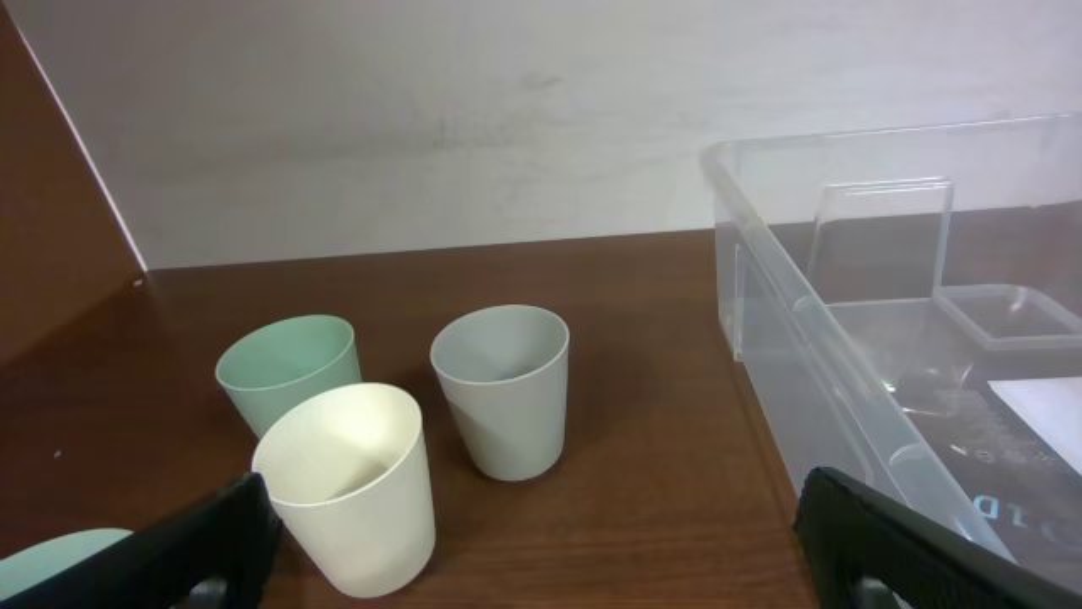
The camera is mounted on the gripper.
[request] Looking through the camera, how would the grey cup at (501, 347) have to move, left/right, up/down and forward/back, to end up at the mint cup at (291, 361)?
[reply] left 0.137 m, down 0.010 m, forward 0.011 m
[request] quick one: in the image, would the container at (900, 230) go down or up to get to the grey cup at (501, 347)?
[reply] down
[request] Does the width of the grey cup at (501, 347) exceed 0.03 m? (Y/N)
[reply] Y
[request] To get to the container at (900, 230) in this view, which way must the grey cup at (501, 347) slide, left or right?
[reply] right
